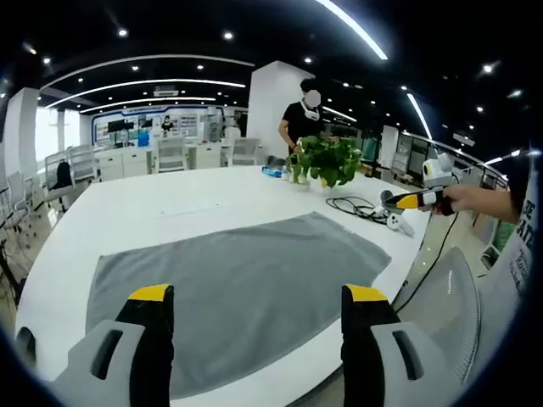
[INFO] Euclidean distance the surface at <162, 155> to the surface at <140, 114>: 381 centimeters
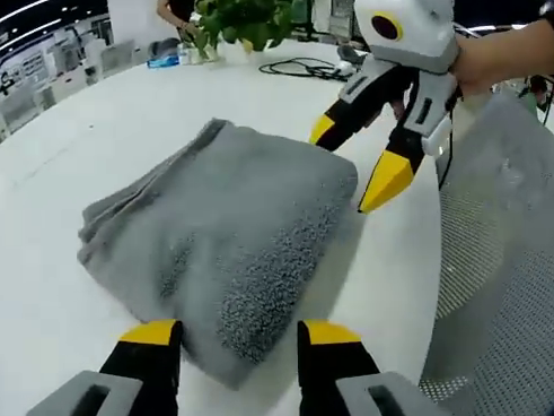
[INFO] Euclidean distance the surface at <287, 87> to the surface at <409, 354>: 52 centimeters
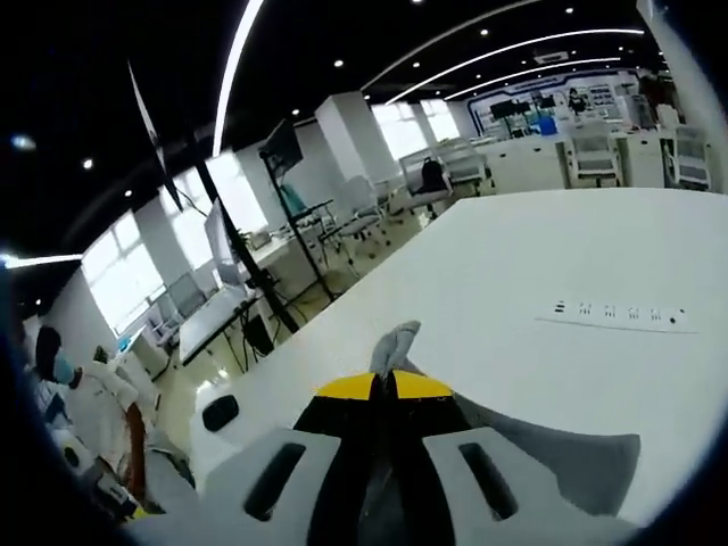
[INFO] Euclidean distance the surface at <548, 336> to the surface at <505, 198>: 65 centimeters
